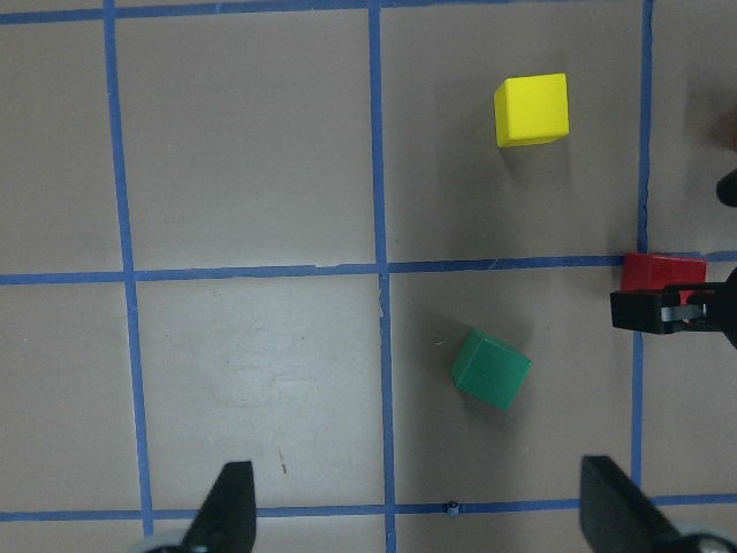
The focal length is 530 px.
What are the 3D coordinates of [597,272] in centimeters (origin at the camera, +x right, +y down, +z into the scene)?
(21.0, -0.6, 49.8)

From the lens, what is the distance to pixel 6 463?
1.719ft

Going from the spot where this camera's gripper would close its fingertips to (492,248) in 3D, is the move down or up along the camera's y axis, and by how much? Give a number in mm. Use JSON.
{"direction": "up", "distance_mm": 86}

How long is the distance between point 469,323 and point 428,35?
0.867 ft

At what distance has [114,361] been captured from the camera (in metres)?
0.512

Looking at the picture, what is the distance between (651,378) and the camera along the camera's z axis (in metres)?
0.508

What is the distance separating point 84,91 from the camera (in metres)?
0.485

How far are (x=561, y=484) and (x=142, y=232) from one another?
46.8 cm

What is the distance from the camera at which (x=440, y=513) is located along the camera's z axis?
52.4 cm

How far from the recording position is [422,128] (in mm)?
486

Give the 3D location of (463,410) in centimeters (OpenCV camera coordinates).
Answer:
(8.8, 12.7, 51.3)

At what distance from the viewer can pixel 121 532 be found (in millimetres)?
531

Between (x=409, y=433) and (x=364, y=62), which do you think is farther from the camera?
(x=409, y=433)

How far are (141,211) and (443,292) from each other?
292 millimetres

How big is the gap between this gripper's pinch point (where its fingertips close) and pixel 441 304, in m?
0.348

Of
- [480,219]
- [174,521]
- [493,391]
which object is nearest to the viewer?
[493,391]

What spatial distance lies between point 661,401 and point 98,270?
549 mm

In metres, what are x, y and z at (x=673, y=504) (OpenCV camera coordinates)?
(0.296, 0.221, 0.522)

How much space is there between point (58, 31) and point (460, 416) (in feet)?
1.683

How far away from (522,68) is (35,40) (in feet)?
1.445

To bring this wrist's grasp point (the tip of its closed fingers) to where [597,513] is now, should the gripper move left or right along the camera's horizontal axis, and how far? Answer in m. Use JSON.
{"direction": "right", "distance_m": 0.044}

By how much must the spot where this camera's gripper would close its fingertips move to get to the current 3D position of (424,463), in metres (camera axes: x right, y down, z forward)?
(0.039, 0.122, 0.359)

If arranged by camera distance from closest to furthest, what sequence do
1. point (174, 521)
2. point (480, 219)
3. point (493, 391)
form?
1. point (493, 391)
2. point (480, 219)
3. point (174, 521)

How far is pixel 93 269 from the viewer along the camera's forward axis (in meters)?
0.502

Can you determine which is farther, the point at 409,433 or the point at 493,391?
the point at 409,433

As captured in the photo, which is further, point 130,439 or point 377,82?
point 130,439

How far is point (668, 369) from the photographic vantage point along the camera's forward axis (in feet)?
1.664
